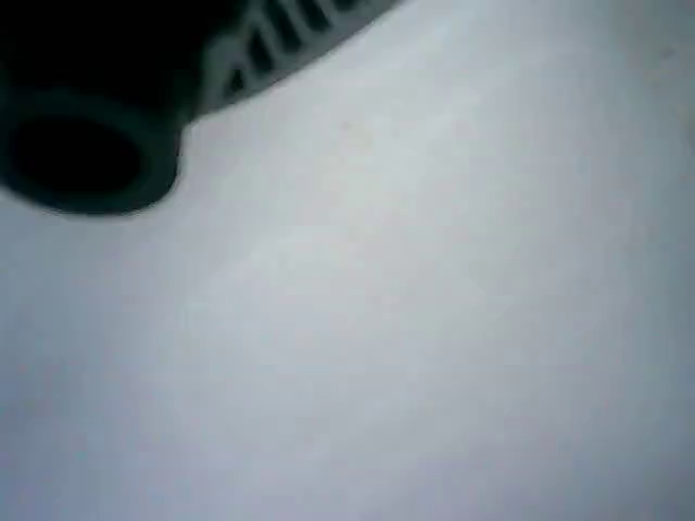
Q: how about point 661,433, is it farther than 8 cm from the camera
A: yes
